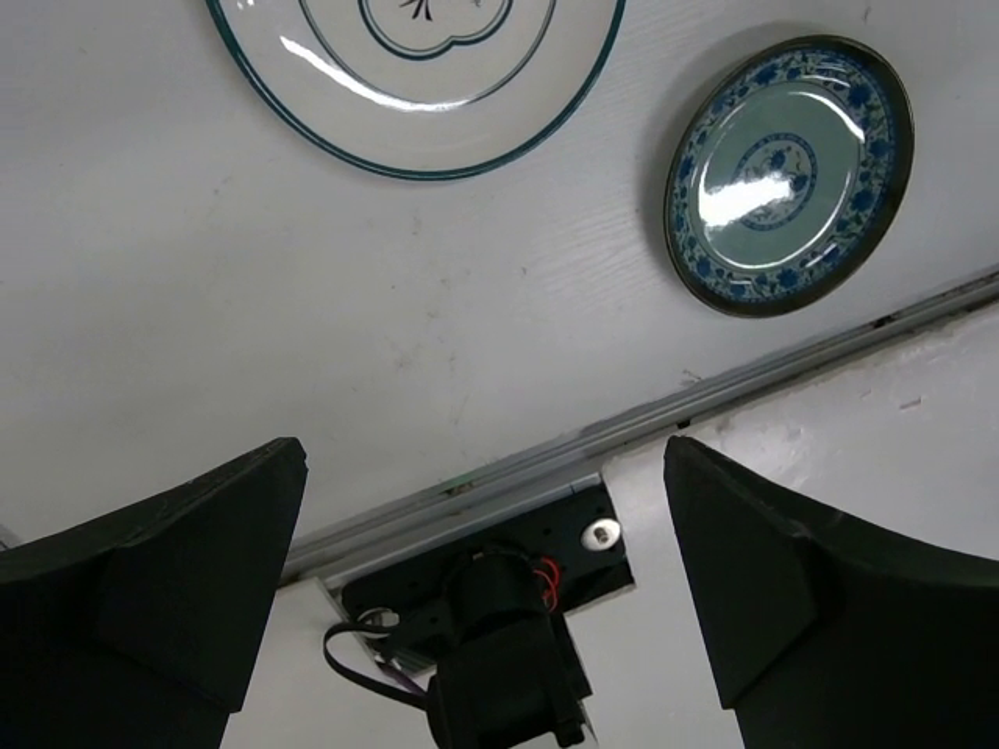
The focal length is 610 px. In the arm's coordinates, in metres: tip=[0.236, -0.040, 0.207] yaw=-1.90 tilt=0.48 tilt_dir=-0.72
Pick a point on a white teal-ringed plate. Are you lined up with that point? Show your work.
White teal-ringed plate: at (414, 89)
Going straight down, the gripper lands at: (419, 255)
Gap right in the image: about 0.002 m
Gap up in the image: about 0.080 m
Image right, in the arm's axes = (cos(yaw), sin(yaw)) = (cos(-1.90), sin(-1.90)) = (-0.323, -0.946)
Image up, in the arm's axes = (-sin(yaw), cos(yaw)) = (0.946, -0.323)
Move = gap right * image right + gap up * image up = 0.002 * (-0.323, -0.946) + 0.080 * (0.946, -0.323) = (0.075, -0.028) m
Target = tip + move = (0.236, -0.040) + (0.075, -0.028) = (0.311, -0.068) m
Length of the move = sqrt(0.075^2 + (-0.028)^2) = 0.080 m
Lined up (within 0.02 m)? 0.080 >= 0.02, so no
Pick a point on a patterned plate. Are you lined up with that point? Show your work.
Patterned plate: at (789, 178)
Going straight down, the gripper lands at: (419, 255)
Gap right in the image: about 0.212 m
Gap up in the image: about 0.033 m
Image right, in the arm's axes = (cos(yaw), sin(yaw)) = (cos(-1.90), sin(-1.90)) = (-0.323, -0.946)
Image up, in the arm's axes = (-sin(yaw), cos(yaw)) = (0.946, -0.323)
Move = gap right * image right + gap up * image up = 0.212 * (-0.323, -0.946) + 0.033 * (0.946, -0.323) = (-0.037, -0.211) m
Target = tip + move = (0.236, -0.040) + (-0.037, -0.211) = (0.199, -0.251) m
Length of the move = sqrt((-0.037)^2 + (-0.211)^2) = 0.214 m
Lined up (within 0.02 m)? 0.214 >= 0.02, so no
